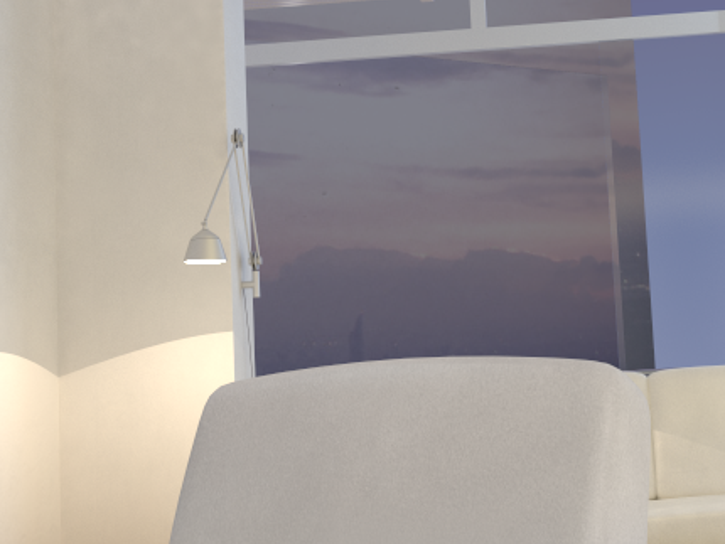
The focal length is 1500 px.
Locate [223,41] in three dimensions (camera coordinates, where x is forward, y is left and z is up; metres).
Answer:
(6.03, 0.56, 0.93)

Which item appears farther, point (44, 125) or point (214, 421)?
point (44, 125)

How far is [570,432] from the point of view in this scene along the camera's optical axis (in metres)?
1.85

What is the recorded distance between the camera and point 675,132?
8.28m

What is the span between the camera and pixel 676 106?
8286 mm

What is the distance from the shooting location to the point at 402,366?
202 cm

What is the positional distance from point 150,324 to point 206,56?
1.09m

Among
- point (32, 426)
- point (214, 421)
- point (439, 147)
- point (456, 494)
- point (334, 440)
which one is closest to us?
point (456, 494)

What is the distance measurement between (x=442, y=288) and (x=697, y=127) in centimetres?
606

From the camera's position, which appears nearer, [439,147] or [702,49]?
[702,49]

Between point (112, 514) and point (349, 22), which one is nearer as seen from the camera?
point (112, 514)

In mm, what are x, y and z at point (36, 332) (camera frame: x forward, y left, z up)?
(5822, 1242, -228)

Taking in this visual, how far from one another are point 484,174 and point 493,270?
37.1 inches

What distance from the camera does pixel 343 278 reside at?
44.6 feet

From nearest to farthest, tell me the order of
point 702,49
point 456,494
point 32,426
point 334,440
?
point 456,494 < point 334,440 < point 32,426 < point 702,49

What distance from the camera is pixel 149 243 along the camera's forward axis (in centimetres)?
601

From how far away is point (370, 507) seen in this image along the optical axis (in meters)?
1.92

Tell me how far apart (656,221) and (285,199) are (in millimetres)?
5617

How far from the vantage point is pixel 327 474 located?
1.98 meters

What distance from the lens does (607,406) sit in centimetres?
186

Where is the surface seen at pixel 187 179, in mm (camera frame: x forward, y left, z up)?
(6008, 694, 372)

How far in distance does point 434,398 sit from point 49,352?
4206 millimetres

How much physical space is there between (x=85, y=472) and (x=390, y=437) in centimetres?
422
